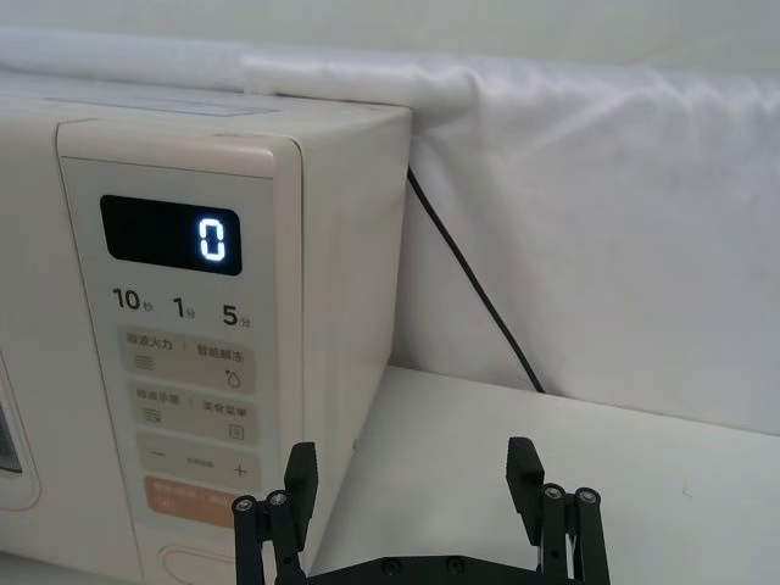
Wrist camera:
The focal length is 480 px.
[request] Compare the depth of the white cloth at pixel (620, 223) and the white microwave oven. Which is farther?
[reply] The white cloth
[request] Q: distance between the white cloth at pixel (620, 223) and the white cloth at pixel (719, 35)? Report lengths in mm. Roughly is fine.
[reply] 208 mm
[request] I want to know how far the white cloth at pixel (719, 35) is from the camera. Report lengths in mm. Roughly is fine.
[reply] 429 mm
